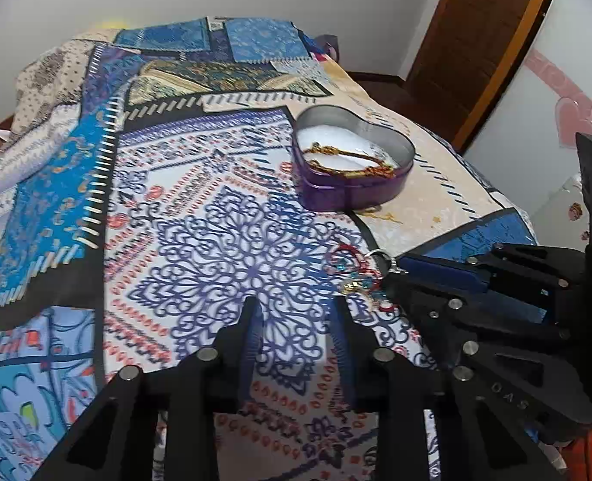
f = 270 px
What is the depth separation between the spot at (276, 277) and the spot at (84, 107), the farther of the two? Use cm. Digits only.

12.3

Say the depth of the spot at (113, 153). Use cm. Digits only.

18.3

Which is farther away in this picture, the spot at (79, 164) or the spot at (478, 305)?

spot at (79, 164)

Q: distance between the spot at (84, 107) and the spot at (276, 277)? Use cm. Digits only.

41.0

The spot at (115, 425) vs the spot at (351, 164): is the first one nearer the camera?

yes

